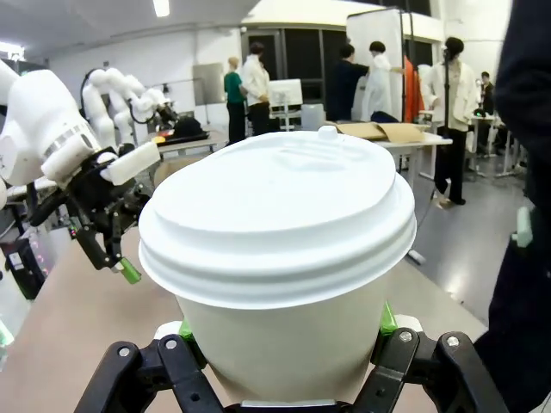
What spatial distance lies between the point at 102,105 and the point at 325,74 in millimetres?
5709

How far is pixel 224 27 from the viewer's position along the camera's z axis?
17.968 feet

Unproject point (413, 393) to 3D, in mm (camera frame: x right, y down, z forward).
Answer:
(160, 208, 297)

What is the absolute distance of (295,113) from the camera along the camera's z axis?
528.7 cm

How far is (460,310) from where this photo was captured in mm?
1511

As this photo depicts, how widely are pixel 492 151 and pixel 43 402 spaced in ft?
22.543

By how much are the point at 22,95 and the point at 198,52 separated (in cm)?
613.0

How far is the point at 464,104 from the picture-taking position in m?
2.467

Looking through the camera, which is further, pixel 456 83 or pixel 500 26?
pixel 500 26

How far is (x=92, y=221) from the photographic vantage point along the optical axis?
1.199 feet

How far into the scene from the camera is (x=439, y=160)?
9.730 ft

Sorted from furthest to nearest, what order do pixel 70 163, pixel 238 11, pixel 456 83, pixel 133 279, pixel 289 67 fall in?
pixel 289 67, pixel 238 11, pixel 456 83, pixel 133 279, pixel 70 163

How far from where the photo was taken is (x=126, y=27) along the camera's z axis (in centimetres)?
447.0

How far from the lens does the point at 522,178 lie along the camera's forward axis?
12.180ft

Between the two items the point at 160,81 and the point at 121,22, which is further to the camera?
the point at 160,81

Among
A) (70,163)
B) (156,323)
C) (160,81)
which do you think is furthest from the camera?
(160,81)

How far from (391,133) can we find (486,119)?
10.391 ft

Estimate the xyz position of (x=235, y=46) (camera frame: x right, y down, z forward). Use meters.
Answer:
(-0.805, -3.374, 5.682)

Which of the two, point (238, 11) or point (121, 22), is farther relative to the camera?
point (238, 11)

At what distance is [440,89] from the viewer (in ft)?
8.258

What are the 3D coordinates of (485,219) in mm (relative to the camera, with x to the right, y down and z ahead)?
(2039, 55, 2563)

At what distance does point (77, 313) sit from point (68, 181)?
25.7cm

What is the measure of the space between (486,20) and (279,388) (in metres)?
7.973
